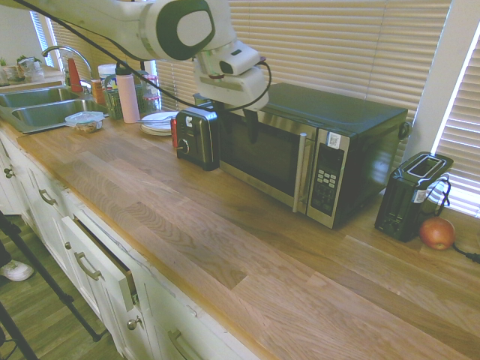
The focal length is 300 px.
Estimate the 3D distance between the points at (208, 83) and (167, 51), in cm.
18.6
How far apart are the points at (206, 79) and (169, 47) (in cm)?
19.0
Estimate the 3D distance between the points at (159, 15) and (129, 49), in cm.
11.7
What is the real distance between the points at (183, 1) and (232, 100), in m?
0.209
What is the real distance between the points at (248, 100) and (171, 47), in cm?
17.6
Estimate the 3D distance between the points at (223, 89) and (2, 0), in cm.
37.0
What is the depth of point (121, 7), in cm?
49.9
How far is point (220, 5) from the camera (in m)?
0.502
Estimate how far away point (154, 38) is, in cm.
45.9
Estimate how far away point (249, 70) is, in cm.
54.3
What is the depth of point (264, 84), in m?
0.557
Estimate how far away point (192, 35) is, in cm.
46.7
